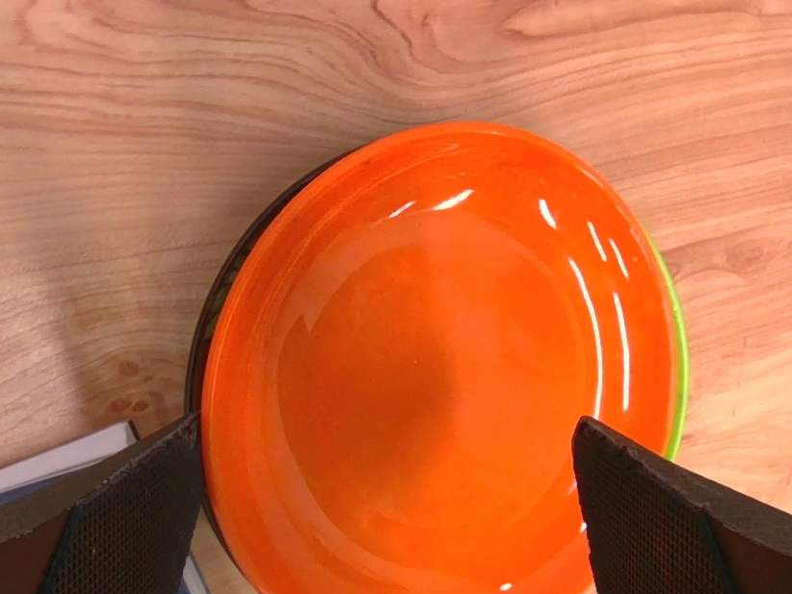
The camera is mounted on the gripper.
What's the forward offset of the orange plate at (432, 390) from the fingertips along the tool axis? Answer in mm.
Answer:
About 31 mm, forward only.
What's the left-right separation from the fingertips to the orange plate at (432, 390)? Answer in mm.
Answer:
Just about 12 mm to the right.
